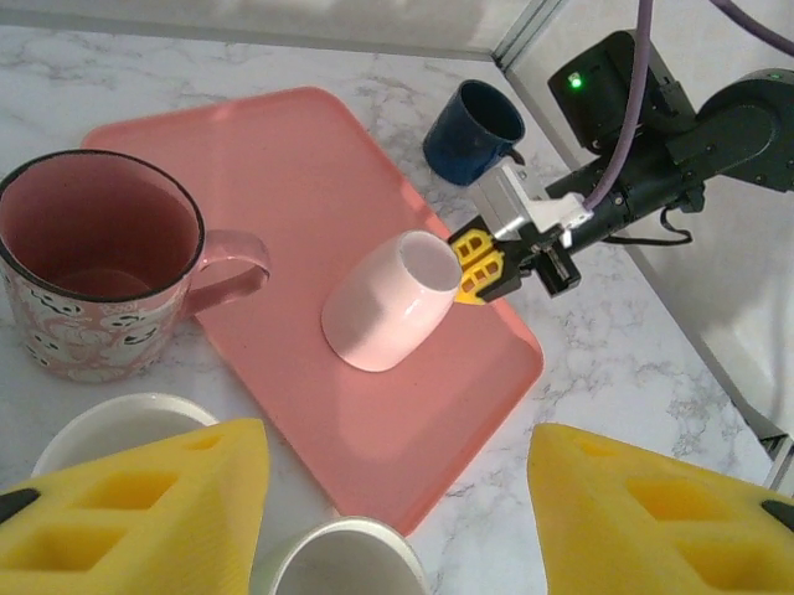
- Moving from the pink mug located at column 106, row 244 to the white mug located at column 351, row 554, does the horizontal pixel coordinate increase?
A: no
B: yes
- B
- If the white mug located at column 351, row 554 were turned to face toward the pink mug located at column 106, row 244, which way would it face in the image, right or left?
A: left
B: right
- A
